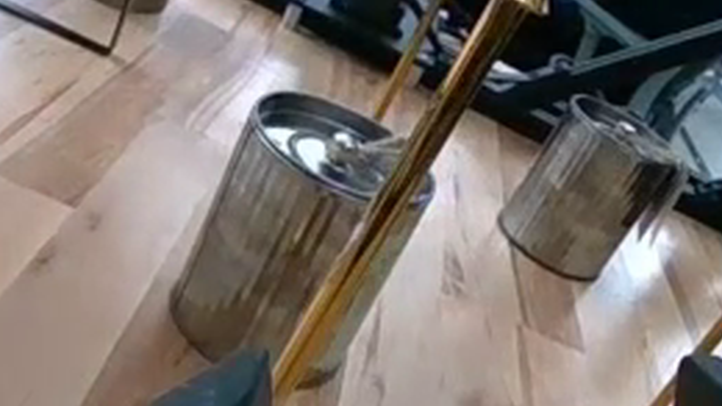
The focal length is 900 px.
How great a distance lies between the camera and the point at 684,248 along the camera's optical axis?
0.711 metres

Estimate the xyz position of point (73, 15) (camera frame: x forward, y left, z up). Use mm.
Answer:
(569, 177, 115)

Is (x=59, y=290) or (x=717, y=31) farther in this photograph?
(x=717, y=31)

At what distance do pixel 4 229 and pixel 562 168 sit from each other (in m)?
0.334

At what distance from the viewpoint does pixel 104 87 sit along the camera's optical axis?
1.654 ft

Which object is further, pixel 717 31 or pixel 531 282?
pixel 717 31

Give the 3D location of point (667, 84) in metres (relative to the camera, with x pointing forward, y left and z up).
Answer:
(0.760, -0.261, 0.100)

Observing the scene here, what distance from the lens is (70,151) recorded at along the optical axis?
0.435 m

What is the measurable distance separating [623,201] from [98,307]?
1.089ft

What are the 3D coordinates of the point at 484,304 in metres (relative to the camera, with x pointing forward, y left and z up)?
(0.490, -0.068, -0.056)

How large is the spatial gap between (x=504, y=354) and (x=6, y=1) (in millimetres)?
351

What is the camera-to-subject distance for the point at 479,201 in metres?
0.610

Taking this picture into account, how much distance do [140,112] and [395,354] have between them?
0.655ft

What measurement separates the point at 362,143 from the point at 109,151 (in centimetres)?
15.4

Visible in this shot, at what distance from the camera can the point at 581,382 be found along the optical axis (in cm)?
46.5

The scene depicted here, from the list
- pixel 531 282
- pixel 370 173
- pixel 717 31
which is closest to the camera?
pixel 370 173

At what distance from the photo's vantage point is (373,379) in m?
0.390

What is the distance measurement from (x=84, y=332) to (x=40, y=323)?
0.052ft

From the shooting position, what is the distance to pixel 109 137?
1.520 feet

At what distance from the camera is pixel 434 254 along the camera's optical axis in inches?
20.32

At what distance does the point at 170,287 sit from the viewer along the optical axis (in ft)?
1.250

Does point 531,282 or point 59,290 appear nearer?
point 59,290

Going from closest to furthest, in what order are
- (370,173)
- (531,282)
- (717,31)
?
(370,173)
(531,282)
(717,31)
